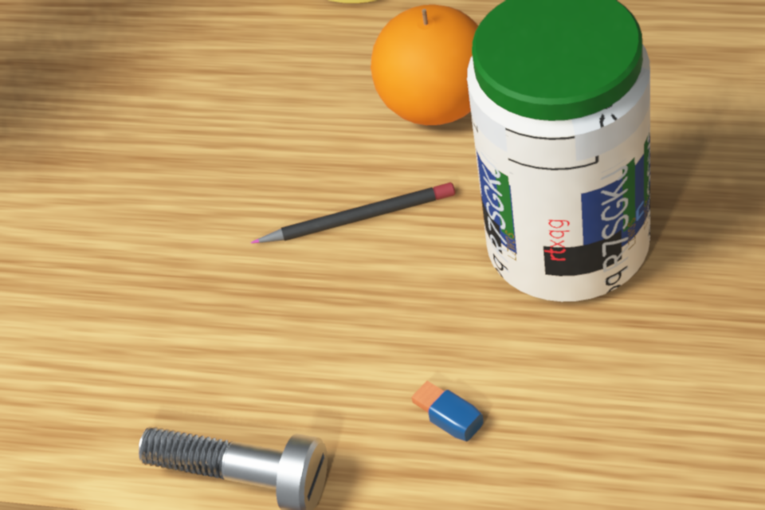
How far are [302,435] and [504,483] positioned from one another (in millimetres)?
103

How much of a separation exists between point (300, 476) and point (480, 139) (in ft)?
0.615

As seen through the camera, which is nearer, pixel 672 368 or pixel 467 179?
pixel 672 368

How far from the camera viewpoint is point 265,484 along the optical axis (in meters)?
0.820

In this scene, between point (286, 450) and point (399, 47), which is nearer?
point (286, 450)

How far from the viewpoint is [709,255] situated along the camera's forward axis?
901mm

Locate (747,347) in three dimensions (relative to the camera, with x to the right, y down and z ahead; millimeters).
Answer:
(187, 48, 860)

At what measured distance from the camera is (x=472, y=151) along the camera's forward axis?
3.181 feet

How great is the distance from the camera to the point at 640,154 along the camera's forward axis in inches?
32.55

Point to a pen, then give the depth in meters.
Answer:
[360, 213], 0.941 meters

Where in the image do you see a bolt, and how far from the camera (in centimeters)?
[244,463], 82.0 centimeters

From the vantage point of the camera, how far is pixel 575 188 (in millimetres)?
816

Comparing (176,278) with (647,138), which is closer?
(647,138)

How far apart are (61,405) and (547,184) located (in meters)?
0.286

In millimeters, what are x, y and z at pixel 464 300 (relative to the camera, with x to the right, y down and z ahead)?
(44, 24, 902)

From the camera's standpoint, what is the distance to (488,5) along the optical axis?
1.046 m

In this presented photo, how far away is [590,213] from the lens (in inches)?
32.77

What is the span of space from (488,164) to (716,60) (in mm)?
226

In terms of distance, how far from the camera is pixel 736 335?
34.07 inches
